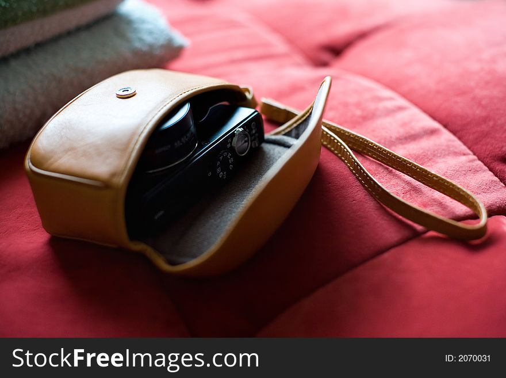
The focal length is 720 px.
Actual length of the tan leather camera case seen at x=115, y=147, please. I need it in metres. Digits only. 0.151
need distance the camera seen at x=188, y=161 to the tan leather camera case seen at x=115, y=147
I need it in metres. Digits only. 0.044
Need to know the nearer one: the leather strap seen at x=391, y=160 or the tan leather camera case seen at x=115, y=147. tan leather camera case
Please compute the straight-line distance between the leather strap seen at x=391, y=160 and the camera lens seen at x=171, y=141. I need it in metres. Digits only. 0.140
